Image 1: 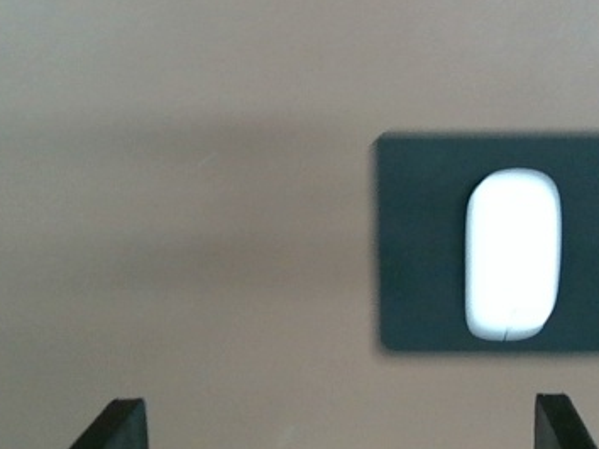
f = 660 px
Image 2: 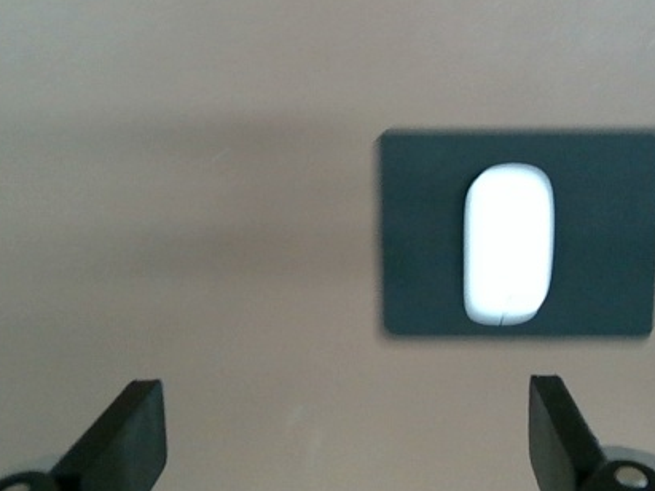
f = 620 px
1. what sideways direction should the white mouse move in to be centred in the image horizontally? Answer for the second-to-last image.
Left
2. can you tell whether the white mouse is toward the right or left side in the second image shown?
Right
